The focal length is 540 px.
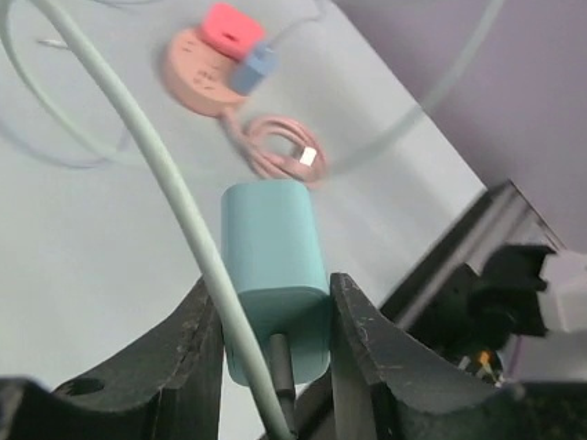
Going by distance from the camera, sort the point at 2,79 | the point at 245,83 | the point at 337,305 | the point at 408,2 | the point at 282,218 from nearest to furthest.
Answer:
the point at 337,305 → the point at 282,218 → the point at 2,79 → the point at 245,83 → the point at 408,2

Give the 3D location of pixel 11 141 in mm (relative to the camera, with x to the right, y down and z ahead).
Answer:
(-240, -67, 456)

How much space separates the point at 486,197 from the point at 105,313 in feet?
1.85

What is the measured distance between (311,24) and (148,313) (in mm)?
475

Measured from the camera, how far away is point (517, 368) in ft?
2.13

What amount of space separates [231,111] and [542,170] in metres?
0.47

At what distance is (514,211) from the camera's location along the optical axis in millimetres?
790

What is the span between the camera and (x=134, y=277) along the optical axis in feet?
1.50

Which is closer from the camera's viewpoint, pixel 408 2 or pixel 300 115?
pixel 300 115

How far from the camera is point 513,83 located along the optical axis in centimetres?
75.1

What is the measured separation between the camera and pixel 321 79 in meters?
0.70

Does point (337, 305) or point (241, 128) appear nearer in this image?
point (337, 305)

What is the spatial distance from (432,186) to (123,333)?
45.2cm

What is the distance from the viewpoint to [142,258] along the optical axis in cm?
46.9

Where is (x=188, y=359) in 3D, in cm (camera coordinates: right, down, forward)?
(-1.8, 2.3, 9.0)

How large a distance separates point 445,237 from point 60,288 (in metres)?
0.46

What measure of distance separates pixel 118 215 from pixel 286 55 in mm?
327

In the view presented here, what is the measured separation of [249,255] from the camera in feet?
0.45

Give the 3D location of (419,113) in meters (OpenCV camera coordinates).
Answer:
(0.179, -0.153, 0.779)

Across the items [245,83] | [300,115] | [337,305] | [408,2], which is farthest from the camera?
[408,2]

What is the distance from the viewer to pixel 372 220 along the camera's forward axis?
0.64 m

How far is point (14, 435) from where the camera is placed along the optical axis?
34 mm
